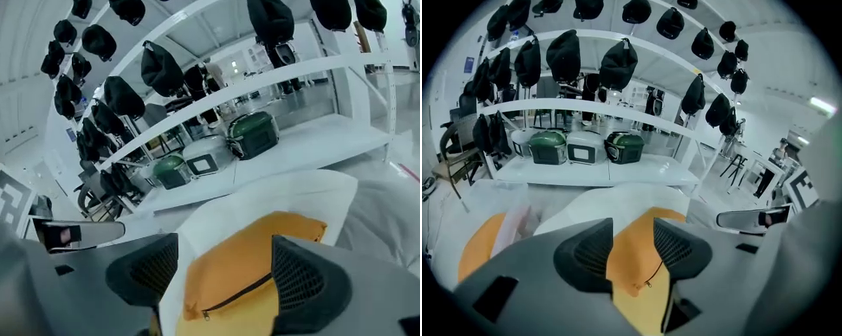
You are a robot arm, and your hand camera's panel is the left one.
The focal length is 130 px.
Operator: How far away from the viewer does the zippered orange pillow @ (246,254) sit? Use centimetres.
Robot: 25 cm.
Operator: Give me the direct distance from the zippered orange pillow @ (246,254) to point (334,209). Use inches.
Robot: 12 in.
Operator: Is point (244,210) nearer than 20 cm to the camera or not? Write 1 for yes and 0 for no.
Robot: 0
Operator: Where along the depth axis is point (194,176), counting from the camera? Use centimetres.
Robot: 102 cm.
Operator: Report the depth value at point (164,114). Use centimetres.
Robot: 181 cm.
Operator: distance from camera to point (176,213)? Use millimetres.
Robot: 1041 mm.
